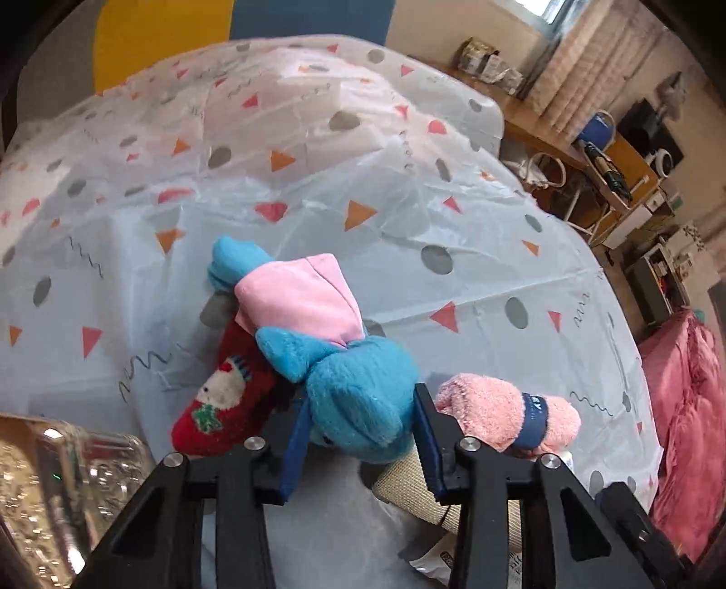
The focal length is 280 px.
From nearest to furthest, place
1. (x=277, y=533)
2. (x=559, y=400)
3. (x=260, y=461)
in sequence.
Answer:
1. (x=260, y=461)
2. (x=277, y=533)
3. (x=559, y=400)

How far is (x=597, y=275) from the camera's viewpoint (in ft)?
1.040

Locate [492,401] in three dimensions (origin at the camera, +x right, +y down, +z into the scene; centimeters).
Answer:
(8.1, 5.2, 15.1)

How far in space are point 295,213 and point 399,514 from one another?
0.719ft

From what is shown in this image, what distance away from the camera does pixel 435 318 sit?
209 mm

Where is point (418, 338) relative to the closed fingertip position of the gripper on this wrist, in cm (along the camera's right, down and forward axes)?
(4.2, -1.9, 6.9)

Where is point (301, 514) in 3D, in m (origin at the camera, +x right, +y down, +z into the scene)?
(-0.035, 0.119, 0.133)

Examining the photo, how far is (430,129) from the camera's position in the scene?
289 mm

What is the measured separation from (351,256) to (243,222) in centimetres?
9.3

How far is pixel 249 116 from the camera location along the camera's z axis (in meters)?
0.236

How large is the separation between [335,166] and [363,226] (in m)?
0.061

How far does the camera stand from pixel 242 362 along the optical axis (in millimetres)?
131

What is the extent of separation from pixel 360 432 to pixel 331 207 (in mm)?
162

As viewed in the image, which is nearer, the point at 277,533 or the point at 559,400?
the point at 277,533

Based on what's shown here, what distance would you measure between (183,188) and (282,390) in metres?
0.224

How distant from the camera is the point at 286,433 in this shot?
8.2cm

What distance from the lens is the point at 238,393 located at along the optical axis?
4.81 inches

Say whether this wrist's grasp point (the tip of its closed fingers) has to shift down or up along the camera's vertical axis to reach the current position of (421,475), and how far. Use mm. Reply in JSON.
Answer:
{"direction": "down", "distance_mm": 51}

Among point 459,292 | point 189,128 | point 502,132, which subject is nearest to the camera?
point 459,292

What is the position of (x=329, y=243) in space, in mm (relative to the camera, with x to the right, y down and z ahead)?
(-23, -55, 202)

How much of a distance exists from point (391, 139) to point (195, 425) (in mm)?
277

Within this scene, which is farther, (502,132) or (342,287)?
(502,132)

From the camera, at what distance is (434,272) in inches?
8.93

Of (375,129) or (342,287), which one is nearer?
(342,287)

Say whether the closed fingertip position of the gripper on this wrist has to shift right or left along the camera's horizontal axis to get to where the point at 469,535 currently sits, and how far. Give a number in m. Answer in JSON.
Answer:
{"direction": "right", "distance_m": 0.024}

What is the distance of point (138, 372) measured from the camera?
0.416ft

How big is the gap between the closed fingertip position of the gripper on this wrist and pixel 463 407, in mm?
67
